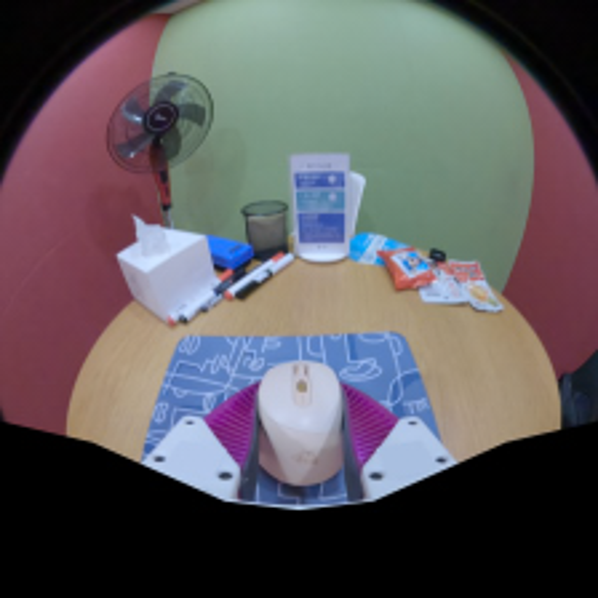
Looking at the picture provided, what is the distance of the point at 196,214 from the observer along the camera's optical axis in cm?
126.9

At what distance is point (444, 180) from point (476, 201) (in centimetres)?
24.8

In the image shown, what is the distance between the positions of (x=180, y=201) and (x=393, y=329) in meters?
1.413

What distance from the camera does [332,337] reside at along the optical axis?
289 mm

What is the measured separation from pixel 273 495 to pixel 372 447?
0.449 ft

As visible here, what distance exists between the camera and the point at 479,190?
34.65 inches

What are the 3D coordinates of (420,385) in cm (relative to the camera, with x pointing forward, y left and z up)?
(22.5, -13.6, -9.9)

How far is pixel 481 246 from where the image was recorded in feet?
3.538

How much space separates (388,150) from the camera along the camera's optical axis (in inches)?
35.30

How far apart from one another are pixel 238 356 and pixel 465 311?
0.365 meters

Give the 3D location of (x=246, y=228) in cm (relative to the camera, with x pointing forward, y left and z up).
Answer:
(42.6, 10.0, 13.4)

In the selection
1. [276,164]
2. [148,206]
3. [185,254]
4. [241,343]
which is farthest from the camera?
[148,206]

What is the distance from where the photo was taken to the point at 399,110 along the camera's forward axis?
29.25 inches

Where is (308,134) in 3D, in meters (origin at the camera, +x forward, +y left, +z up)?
(0.913, -0.042, 0.778)

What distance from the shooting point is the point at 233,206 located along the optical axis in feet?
3.985

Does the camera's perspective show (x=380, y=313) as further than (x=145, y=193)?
No

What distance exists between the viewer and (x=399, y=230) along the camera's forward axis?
45.40 inches

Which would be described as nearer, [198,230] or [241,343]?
[241,343]

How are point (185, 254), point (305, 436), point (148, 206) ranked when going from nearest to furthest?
1. point (305, 436)
2. point (185, 254)
3. point (148, 206)

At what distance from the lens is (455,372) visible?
0.236 m

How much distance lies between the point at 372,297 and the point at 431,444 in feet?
0.990

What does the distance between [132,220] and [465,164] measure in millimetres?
1872

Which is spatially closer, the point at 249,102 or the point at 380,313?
the point at 380,313
